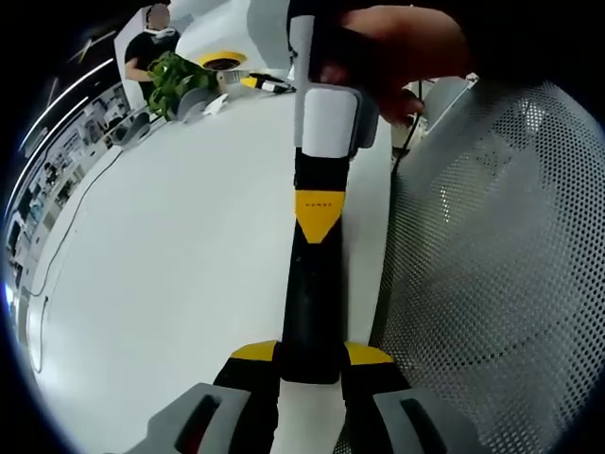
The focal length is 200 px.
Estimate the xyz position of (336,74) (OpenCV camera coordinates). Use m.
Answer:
(0.010, -0.071, 0.062)

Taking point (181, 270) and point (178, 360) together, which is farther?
point (181, 270)

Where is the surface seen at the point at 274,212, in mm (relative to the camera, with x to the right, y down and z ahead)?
(-36, -28, 187)

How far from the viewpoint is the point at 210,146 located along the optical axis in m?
0.279

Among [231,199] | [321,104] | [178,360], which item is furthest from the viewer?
[231,199]

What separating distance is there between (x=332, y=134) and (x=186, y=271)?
0.534 feet

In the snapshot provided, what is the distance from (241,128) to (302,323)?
13.60 inches

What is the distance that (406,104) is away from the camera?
0.307ft

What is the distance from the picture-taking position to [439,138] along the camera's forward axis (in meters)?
0.148

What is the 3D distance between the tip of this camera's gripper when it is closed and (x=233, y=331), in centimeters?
5.7

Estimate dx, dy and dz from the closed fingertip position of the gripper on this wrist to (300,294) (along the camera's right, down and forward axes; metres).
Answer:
(-0.006, -0.015, 0.006)

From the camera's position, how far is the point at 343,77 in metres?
0.063

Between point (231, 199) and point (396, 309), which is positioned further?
point (231, 199)

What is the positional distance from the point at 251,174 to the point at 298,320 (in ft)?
0.582

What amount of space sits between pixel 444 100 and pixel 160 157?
1.063 meters

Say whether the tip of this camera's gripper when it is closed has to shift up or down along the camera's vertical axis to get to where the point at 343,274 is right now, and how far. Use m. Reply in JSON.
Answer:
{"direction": "up", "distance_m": 0.025}

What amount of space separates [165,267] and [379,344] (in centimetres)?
20.0

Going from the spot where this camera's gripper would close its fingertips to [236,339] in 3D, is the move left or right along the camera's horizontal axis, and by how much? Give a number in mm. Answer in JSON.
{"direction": "left", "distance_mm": 52}

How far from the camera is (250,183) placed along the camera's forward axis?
21.4cm

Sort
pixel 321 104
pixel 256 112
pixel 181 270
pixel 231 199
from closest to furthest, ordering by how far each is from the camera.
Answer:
pixel 321 104 < pixel 181 270 < pixel 231 199 < pixel 256 112

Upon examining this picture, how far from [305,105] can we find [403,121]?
0.254ft

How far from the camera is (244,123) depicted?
0.320 m

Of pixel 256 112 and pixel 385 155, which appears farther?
pixel 256 112

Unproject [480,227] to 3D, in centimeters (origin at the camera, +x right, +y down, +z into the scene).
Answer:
(11.0, -0.9, 9.6)

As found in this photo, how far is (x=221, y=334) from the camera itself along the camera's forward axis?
126mm

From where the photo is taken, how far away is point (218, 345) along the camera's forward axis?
0.396 ft

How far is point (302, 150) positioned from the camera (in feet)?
0.293
